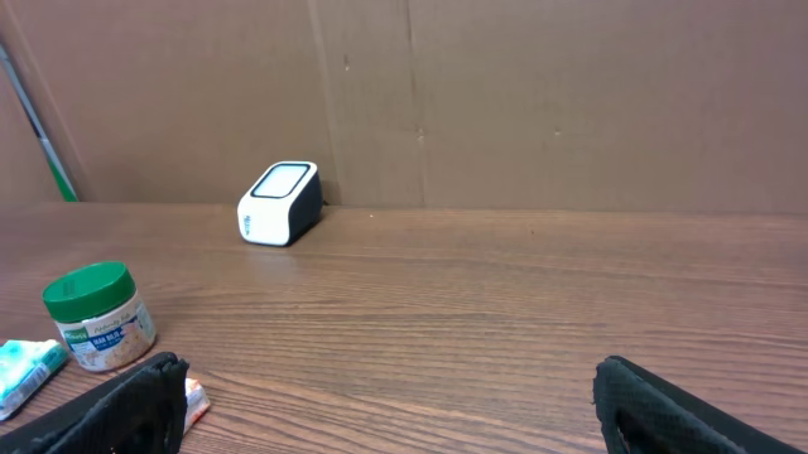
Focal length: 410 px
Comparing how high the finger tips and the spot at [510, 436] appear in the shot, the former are higher.
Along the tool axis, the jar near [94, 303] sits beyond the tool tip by 22 centimetres.
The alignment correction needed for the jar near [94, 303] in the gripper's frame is 27 centimetres to the left and 14 centimetres down.
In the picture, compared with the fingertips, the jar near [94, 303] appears higher.
